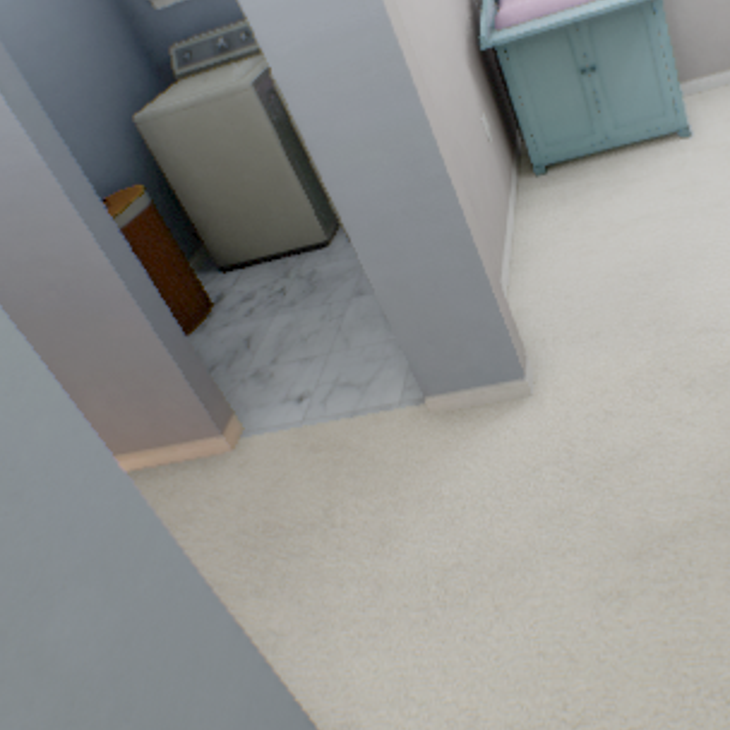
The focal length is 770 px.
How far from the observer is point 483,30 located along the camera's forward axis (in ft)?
10.7

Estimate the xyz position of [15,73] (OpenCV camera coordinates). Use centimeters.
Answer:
(-103, -88, 233)

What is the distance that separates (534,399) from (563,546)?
599mm

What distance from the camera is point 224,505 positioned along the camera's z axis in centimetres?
285

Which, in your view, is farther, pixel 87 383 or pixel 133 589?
pixel 87 383

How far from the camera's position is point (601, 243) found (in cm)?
313

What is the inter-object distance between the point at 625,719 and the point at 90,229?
2.02 m

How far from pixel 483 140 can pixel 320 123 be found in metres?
1.39

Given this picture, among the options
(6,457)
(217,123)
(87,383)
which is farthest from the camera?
(217,123)

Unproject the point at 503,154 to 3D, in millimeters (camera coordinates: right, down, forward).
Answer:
(695, -1055, 3665)

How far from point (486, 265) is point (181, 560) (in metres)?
1.34

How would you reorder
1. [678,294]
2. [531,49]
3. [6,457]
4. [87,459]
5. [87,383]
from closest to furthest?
1. [6,457]
2. [87,459]
3. [678,294]
4. [87,383]
5. [531,49]

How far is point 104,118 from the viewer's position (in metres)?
4.03

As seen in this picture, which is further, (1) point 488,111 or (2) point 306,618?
(1) point 488,111

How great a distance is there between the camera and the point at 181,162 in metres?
4.01

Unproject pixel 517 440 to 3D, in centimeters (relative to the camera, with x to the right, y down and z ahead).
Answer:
(50, 23, 248)

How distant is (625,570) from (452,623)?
462 millimetres

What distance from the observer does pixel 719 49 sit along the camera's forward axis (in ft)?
12.2

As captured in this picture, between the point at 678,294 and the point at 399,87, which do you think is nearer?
the point at 399,87

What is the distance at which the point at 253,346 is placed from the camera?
11.9ft

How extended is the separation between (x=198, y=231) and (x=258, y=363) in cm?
116

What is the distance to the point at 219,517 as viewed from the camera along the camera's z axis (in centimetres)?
281

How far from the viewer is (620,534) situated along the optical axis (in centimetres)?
206
